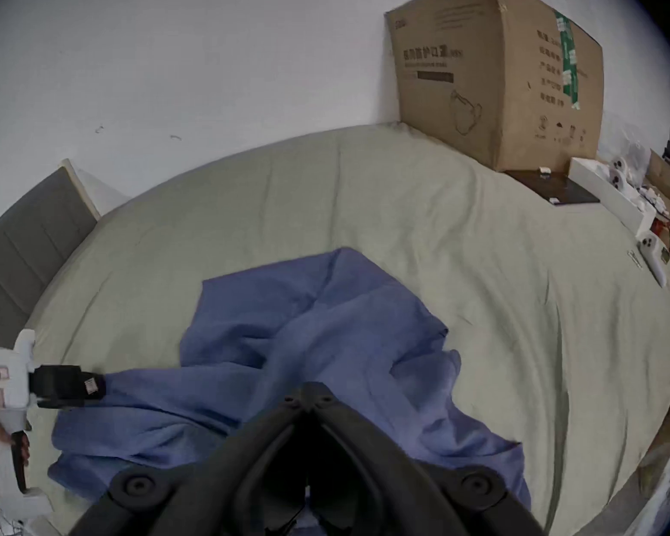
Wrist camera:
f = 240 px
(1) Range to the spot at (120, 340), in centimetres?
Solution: About 24.7 cm from the camera.
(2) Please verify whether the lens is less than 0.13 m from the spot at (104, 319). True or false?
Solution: false
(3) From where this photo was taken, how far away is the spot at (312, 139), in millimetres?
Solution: Maybe 797 mm.
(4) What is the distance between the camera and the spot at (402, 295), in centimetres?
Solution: Somewhere near 23.4 cm.
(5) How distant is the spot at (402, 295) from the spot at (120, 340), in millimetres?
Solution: roughly 381 mm
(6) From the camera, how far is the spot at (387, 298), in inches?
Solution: Depth: 9.0 in.
